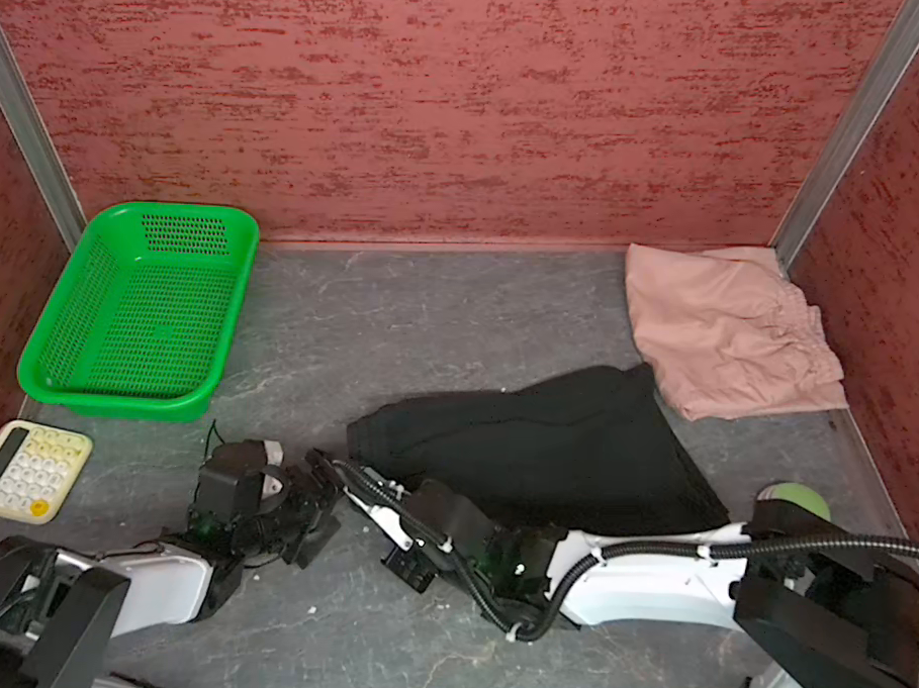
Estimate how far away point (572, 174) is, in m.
1.15
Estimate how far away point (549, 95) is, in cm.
103.6
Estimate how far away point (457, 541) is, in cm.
64.0
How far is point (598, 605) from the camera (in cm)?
59.2
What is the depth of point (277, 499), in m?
0.81
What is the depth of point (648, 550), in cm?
55.4
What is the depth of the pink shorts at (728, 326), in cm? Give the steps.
Opposite edges: (633, 334), (824, 318)
Physical size ≈ 29.0 cm
Apparent size = √((824 − 633)² + (334 − 318)²) = 192 px
Focal length ≈ 730 px
Distance = focal length × physical size / apparent size = 730 × 29.0 / 192 = 110.3 cm
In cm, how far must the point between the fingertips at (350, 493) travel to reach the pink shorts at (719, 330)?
59.9
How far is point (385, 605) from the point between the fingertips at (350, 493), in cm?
13.7
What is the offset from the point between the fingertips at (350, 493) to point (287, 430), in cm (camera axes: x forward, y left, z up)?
10.8, 9.4, 6.1
